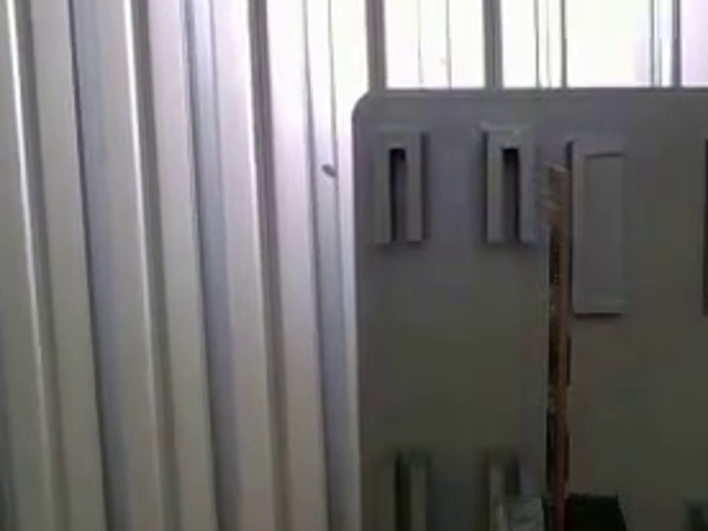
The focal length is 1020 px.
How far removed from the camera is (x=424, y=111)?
338 millimetres

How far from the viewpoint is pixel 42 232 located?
0.365 m

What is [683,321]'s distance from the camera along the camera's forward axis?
13.29 inches

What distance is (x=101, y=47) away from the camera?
354 millimetres

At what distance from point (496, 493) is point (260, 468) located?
0.085 metres

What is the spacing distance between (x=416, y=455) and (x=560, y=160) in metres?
0.113

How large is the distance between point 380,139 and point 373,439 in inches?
4.15

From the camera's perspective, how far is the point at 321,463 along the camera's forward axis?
14.31 inches

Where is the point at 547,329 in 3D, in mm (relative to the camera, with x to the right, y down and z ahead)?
(66, 22, 342)

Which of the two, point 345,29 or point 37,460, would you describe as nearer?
point 345,29

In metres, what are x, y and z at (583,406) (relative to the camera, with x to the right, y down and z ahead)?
(0.079, 0.049, 0.345)

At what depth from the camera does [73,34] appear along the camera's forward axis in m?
0.357

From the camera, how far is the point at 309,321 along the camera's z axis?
0.358 meters

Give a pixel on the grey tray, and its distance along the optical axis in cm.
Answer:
(678, 401), 34.2 cm

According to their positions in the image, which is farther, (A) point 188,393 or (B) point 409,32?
(A) point 188,393

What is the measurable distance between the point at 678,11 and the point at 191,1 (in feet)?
0.543

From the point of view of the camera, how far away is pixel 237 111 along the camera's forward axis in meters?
0.352
